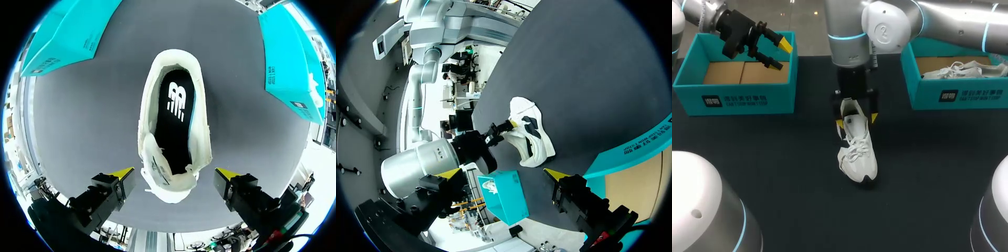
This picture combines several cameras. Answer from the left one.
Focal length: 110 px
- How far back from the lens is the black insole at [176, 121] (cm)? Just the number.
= 16.9
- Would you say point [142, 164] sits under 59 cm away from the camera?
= Yes
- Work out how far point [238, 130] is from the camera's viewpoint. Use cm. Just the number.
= 22.6
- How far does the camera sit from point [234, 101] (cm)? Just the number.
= 20.8
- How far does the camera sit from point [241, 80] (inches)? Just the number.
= 7.7
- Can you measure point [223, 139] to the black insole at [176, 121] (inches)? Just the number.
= 4.9
